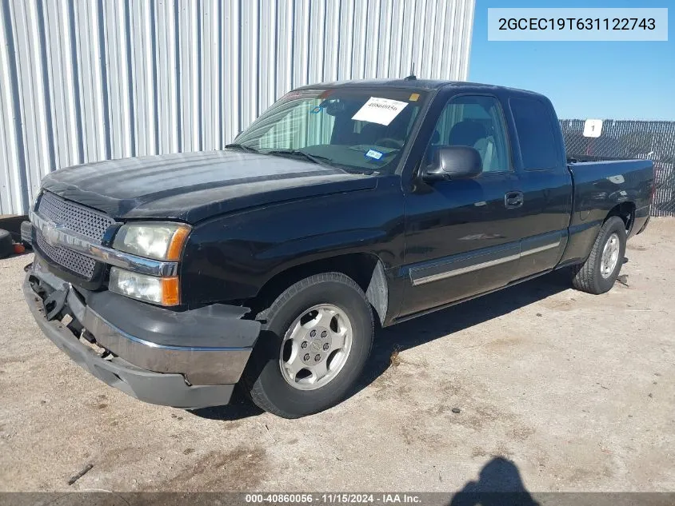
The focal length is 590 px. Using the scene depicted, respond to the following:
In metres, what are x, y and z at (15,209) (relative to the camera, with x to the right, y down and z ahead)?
(-3.59, -0.48, 6.57)

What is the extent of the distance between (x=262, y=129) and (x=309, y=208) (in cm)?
173

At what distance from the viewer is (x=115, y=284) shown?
2.77m

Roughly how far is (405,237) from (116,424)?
1.92 metres

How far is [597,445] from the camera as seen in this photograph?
3249mm

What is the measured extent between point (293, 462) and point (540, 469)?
1257 millimetres

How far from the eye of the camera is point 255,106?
8.14 metres

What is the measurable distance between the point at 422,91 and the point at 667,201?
397 inches

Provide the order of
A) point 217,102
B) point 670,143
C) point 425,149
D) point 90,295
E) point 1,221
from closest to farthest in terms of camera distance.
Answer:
1. point 90,295
2. point 425,149
3. point 1,221
4. point 217,102
5. point 670,143

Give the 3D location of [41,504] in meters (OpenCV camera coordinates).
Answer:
(-1.27, 1.08, 2.53)

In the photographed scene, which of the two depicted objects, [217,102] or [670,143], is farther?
[670,143]

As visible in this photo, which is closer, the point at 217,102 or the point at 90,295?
the point at 90,295

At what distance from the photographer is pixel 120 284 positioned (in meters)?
2.76

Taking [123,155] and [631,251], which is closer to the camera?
[123,155]

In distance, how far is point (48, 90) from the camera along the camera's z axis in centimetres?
651

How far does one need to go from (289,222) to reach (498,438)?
168cm

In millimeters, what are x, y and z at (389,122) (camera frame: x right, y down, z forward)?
(334, -843, 3807)

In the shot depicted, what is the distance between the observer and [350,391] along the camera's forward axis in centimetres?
369

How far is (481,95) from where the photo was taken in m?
4.24

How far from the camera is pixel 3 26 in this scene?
20.0ft

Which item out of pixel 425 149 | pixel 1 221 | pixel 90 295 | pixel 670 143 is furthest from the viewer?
pixel 670 143

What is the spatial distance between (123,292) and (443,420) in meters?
1.92

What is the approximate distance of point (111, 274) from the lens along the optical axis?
2786 millimetres
